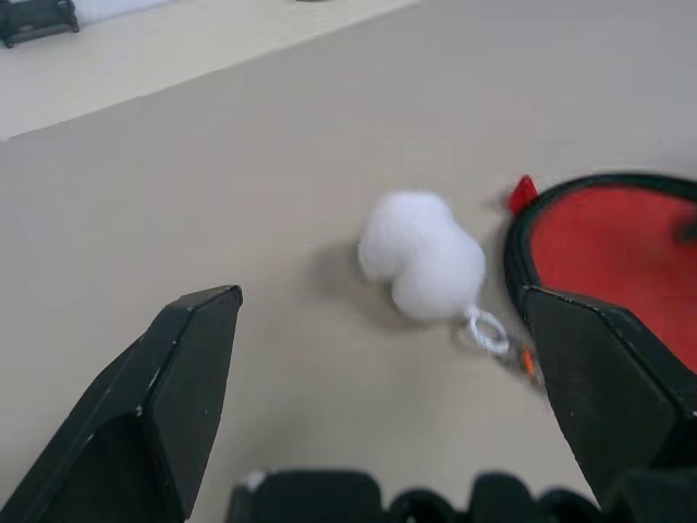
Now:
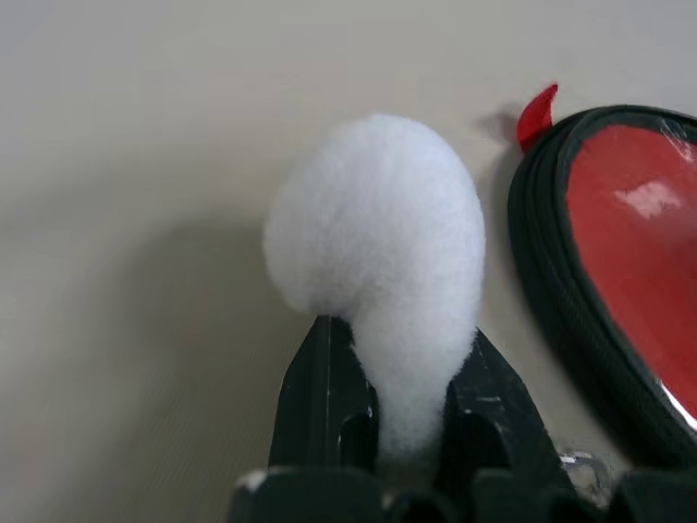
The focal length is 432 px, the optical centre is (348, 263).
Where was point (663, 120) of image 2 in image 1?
[625, 170]
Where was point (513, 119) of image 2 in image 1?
[511, 190]
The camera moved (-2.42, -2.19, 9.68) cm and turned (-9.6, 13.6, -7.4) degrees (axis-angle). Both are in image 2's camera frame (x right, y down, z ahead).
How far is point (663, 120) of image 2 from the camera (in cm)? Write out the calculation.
Match in image 1: (625, 170)
Lens distortion: small
Without the rotation = (625, 170) rotated by (9.6, -13.6, 7.4) degrees = (518, 135)
Parallax in x = 518 − 663 = -145 px
Pixels from centre = 518 − 348 = 170 px
Depth = (focal length × move right − pixels from centre × move ahead) ÷ parallax = (432 × (-2.42) − 170 × 9.68) ÷ (-145) = (-1045.44 − 1645.6) ÷ (-145) = -2691.04 ÷ (-145) = 18.6 cm
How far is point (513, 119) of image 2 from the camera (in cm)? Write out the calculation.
Match in image 1: (511, 190)
Lens distortion: small
Without the rotation = (511, 190) rotated by (9.6, -13.6, 7.4) degrees = (418, 135)
Parallax in x = 418 − 513 = -95 px
Pixels from centre = 418 − 348 = 70 px
Depth = (focal length × move right − pixels from centre × move ahead) ÷ parallax = (432 × (-2.42) − 70 × 9.68) ÷ (-95) = (-1045.44 − 677.6) ÷ (-95) = -1723.04 ÷ (-95) = 18.1 cm
